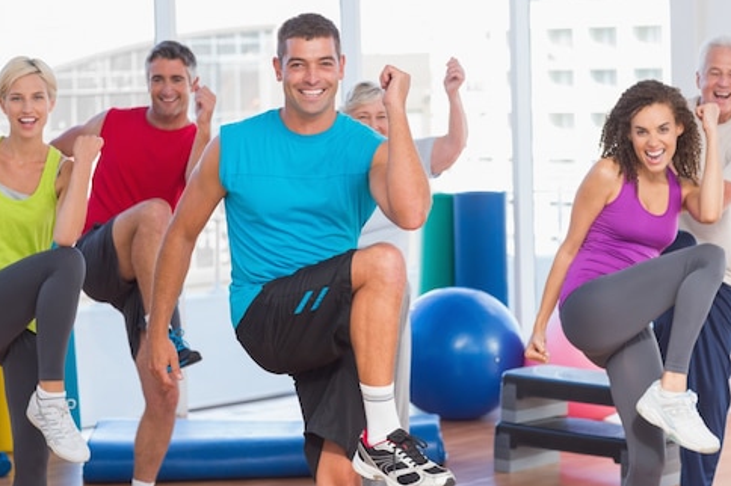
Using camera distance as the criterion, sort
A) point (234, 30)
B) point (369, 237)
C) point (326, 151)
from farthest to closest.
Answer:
point (234, 30) → point (369, 237) → point (326, 151)

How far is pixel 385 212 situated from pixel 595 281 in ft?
2.68

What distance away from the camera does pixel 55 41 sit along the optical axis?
7516 mm

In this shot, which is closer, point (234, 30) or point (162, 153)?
point (162, 153)

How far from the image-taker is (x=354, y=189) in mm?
3839

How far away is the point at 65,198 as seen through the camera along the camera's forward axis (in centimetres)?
451

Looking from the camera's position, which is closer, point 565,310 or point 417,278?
point 565,310

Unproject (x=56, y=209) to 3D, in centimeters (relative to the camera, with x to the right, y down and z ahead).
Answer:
(-95, -10, 463)

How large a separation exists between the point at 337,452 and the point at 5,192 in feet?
4.69

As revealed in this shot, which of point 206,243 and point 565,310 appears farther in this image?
point 206,243

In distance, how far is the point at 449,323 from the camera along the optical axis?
724cm

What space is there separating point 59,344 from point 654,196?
181 cm

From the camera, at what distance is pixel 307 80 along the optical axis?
3.80 metres

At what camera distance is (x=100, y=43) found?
763 cm

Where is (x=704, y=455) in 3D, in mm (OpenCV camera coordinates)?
(1171, 733, 5173)

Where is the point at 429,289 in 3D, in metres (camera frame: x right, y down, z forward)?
(0.34, 0.25, 7.98)

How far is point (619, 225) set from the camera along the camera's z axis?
4.44 metres

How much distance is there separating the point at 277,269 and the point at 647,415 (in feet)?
3.76

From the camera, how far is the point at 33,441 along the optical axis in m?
4.49

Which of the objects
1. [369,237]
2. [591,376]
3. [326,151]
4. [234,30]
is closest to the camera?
[326,151]

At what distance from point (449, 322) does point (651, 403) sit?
10.1 ft

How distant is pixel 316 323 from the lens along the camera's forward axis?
12.2ft

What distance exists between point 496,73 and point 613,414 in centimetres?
218
